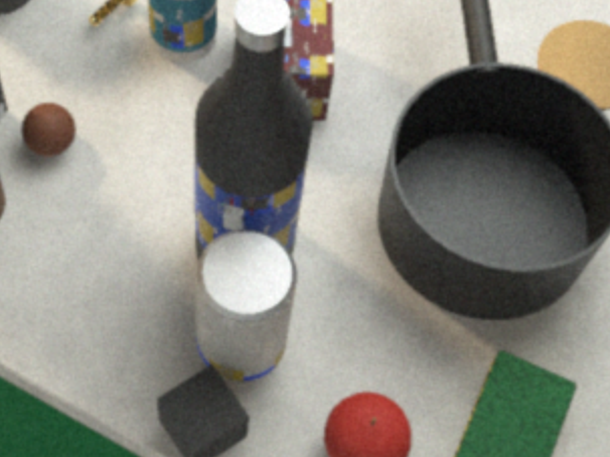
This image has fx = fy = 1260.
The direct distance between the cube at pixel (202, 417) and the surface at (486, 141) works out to 0.334 m.
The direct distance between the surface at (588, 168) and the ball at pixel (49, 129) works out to 0.413 m.
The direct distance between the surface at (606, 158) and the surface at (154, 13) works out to 0.365 m.
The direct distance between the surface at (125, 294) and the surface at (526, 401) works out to 0.300 m.
